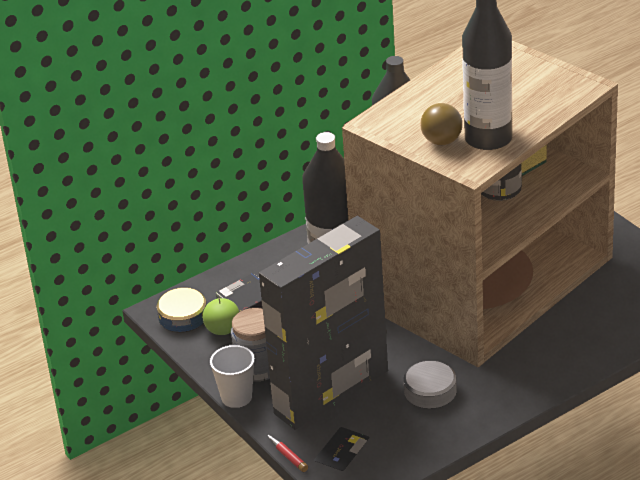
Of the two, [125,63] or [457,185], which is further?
[125,63]

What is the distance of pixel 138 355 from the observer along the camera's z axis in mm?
3989

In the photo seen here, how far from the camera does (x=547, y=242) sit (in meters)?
3.460

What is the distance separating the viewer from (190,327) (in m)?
3.346

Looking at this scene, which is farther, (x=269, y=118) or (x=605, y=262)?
(x=269, y=118)

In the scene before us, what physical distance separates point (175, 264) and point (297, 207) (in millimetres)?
296

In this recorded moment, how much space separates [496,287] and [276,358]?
1.566ft

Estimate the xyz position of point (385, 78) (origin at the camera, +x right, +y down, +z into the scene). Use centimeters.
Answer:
(11.4, -28.1, 342.7)

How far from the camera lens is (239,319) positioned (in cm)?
320.7

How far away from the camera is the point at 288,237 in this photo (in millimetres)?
3545

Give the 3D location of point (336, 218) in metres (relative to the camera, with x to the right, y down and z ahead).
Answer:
(0.028, -0.036, 3.288)

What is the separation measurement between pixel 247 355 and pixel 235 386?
0.193 feet

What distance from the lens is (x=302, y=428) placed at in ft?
10.319

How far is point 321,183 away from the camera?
10.671ft

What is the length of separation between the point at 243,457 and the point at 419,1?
180.2 cm

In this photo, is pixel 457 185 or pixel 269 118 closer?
pixel 457 185

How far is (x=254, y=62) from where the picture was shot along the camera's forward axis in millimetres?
3791

